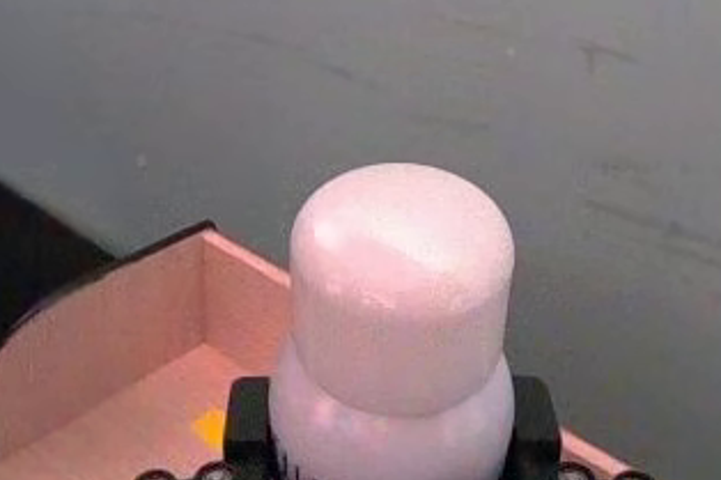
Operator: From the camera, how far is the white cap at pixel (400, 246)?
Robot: About 12.6 cm
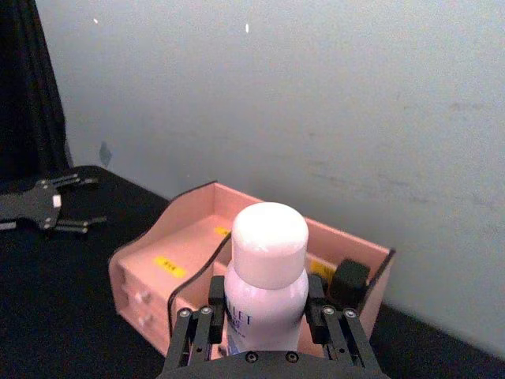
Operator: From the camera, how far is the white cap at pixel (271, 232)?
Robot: About 12.3 cm
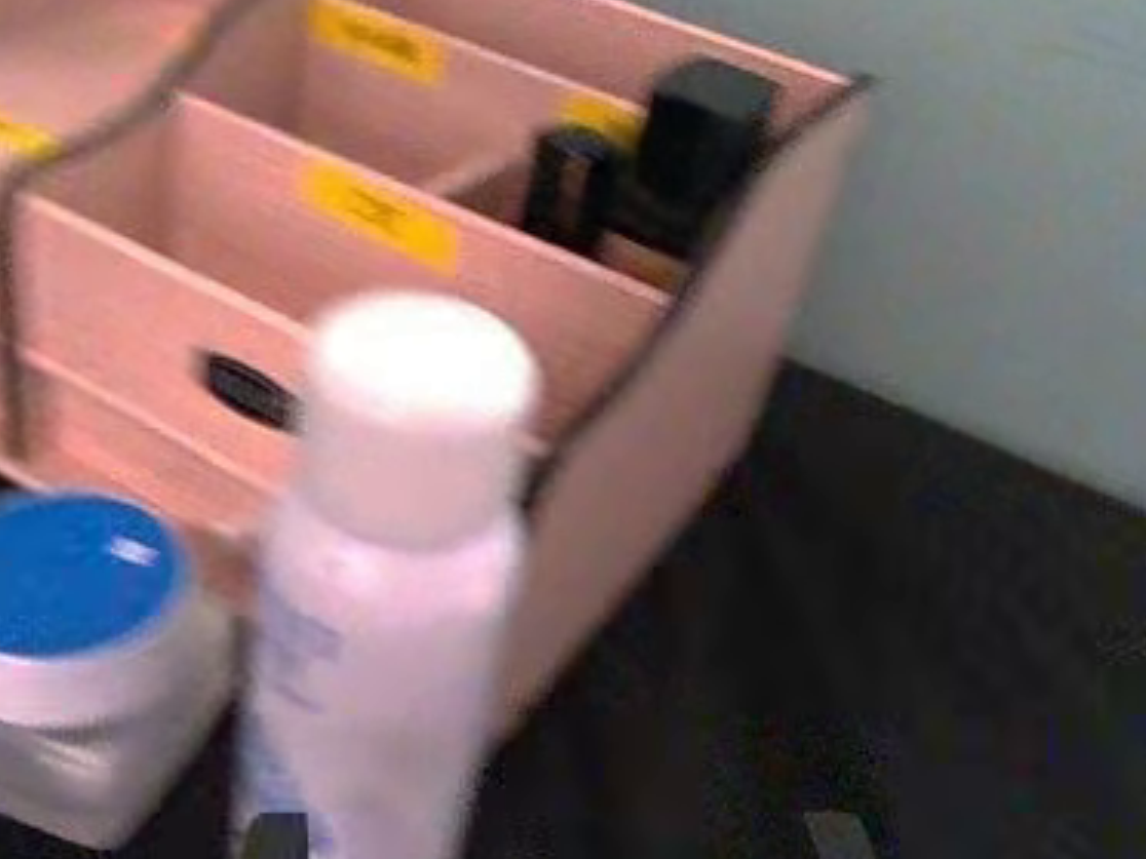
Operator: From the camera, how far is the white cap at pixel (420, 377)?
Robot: About 17.4 cm
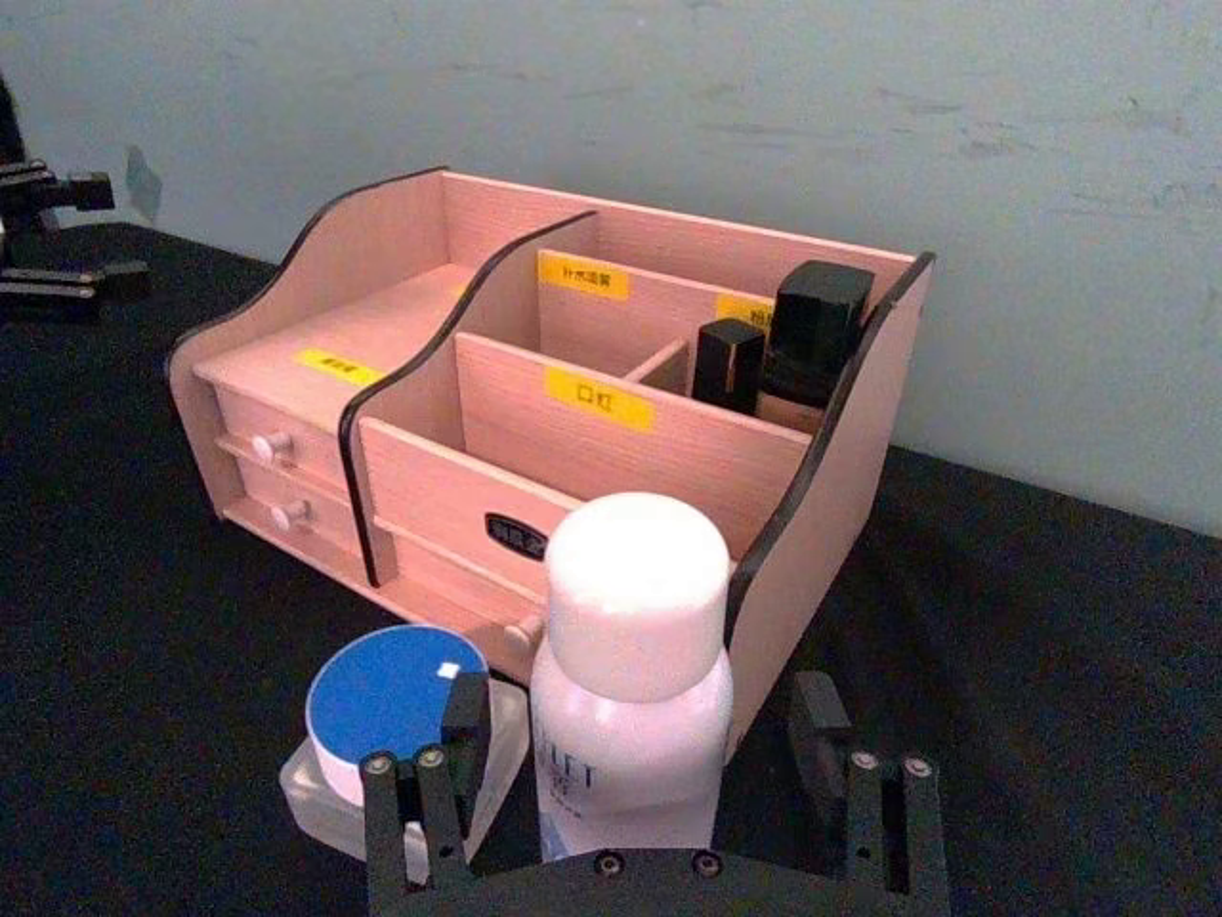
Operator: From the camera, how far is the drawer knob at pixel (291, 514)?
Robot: About 34.4 cm
